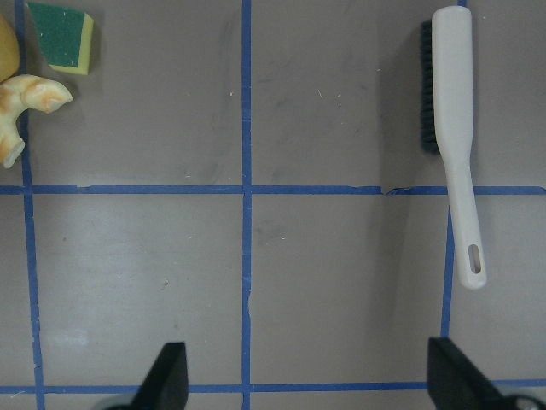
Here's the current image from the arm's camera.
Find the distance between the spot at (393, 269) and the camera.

Around 0.462 meters.

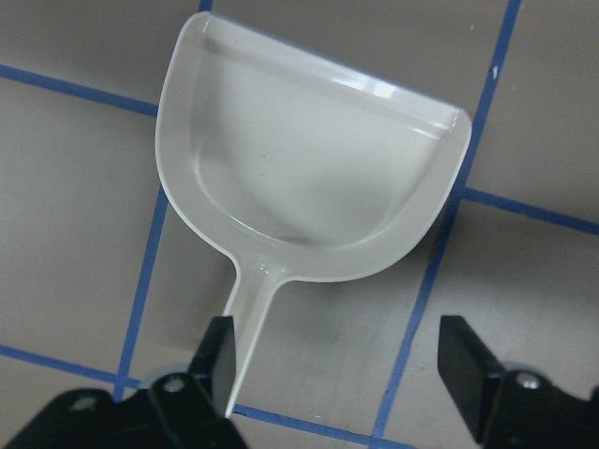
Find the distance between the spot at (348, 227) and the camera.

Around 0.371 meters.

